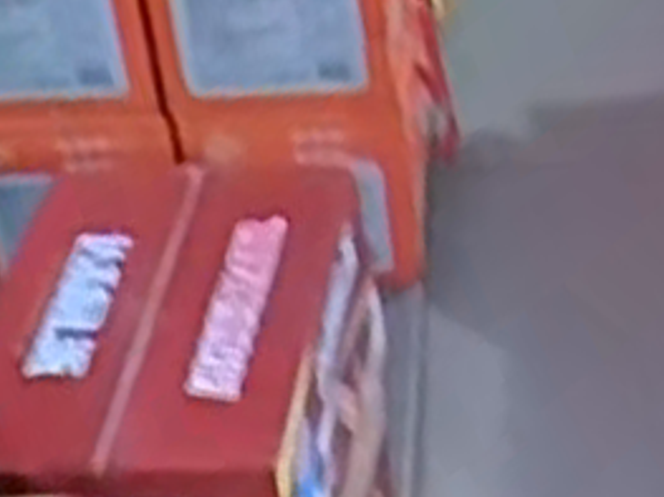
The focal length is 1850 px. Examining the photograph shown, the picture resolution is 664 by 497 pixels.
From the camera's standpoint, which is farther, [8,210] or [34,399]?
[8,210]

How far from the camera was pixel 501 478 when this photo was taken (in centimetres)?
204.1

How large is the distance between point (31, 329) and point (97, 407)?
135 millimetres

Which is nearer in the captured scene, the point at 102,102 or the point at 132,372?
the point at 132,372

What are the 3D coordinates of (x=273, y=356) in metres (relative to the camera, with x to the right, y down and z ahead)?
(-0.045, 0.085, 1.466)

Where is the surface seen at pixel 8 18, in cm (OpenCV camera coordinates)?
(-35.1, -25.1, 209.6)

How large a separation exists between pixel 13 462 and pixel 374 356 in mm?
460

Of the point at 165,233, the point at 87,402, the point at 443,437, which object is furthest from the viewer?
the point at 443,437

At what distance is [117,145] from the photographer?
217.4cm

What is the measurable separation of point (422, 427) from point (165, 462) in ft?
2.612

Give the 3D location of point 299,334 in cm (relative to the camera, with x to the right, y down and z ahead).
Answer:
(-2.6, 6.9, 149.3)

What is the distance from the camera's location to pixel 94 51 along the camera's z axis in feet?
6.948

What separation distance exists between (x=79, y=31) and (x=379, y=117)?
1.136 ft

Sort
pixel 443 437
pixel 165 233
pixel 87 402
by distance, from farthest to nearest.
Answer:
pixel 443 437 > pixel 165 233 > pixel 87 402

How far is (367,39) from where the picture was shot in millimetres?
2104

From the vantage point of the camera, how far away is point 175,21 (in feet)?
6.875

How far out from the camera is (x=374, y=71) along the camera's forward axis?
2136mm

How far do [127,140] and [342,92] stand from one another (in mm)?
252

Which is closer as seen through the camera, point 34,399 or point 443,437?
point 34,399

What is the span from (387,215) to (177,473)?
87.8cm

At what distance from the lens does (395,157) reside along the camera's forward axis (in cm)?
218.5

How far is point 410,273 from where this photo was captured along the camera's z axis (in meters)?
2.243

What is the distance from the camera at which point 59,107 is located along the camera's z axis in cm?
215.4
